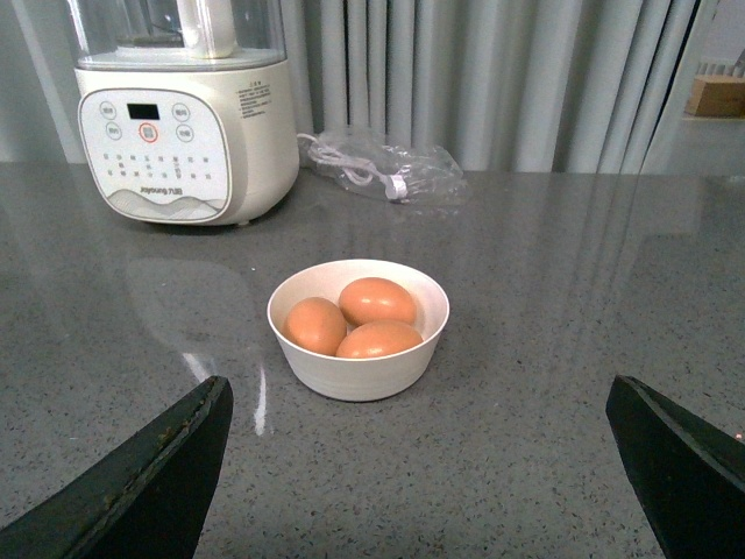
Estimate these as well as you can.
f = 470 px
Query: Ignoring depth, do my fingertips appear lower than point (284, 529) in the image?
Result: No.
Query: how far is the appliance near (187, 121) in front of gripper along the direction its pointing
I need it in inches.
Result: Roughly 14.7in ahead of the tips.
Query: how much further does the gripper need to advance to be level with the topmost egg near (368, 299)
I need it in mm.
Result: About 203mm.
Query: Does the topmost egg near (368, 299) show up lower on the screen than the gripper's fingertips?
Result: No.
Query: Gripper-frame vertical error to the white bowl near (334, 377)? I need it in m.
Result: It's 0.114m down.
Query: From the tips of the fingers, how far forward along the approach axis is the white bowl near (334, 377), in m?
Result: Approx. 0.134m.
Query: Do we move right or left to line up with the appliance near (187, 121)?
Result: Left for the appliance near (187, 121).
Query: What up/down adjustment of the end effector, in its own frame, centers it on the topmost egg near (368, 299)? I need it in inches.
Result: It's 4.1in down.
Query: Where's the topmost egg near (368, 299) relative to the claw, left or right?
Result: Left, judging by the image.
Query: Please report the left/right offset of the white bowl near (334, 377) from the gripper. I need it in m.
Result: About 0.031m left, I think.
